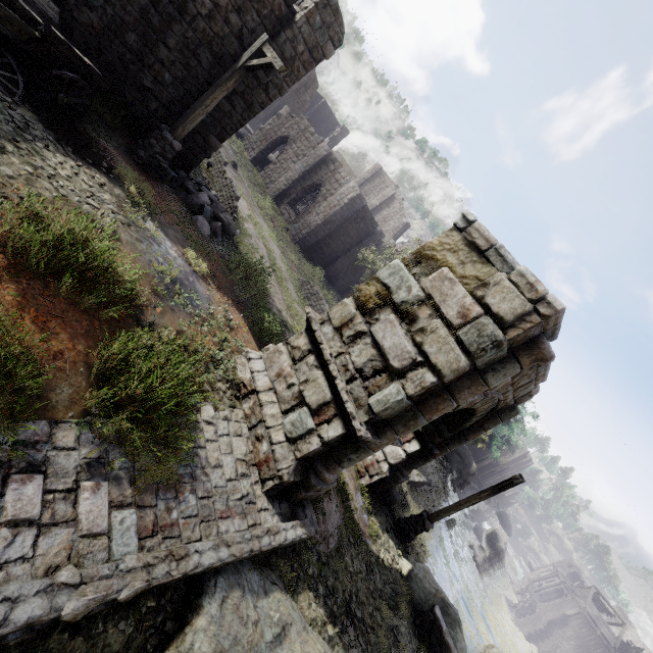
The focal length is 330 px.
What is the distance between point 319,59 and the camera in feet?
34.0

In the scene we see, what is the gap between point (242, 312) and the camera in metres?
9.43

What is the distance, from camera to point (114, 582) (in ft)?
11.3

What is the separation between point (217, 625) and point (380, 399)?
12.8 feet

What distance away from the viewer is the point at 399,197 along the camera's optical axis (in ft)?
145

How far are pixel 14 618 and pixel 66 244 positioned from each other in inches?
161

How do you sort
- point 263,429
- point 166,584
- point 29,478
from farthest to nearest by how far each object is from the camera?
point 263,429
point 166,584
point 29,478

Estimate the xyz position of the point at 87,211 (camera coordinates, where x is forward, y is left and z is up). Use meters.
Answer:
(5.90, 4.32, 2.07)

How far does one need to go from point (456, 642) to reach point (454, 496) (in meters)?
30.4

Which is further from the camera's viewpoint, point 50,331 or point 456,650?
point 456,650

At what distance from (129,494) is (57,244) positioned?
139 inches

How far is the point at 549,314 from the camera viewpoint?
5074 mm

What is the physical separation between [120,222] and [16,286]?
2.97 meters

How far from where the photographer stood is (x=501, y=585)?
107 feet

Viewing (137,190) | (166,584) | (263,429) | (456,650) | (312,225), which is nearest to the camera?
(166,584)

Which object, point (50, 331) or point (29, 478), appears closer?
point (29, 478)

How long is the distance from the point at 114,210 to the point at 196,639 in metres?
7.36

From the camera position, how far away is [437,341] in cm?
573

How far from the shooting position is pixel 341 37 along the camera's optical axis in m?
10.1

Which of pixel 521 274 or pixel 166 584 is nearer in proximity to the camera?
pixel 166 584

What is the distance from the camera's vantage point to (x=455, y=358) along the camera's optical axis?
5.49 m

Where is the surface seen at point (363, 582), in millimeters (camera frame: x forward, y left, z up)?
(8195, -935, -6415)

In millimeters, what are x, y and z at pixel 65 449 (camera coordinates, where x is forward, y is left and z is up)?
(3842, 3067, -1447)
